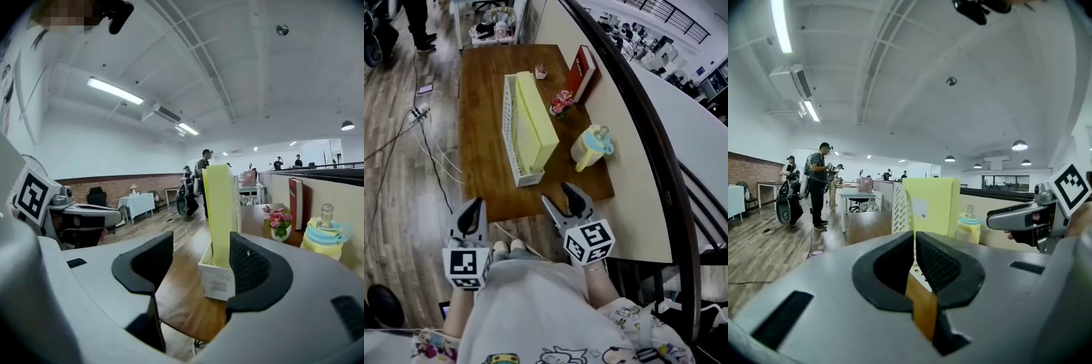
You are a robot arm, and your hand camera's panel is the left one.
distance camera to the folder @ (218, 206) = 0.17 meters.
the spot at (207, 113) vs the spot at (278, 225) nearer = The spot at (278, 225).
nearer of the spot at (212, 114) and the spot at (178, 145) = The spot at (212, 114).
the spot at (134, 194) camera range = 3.51 meters.
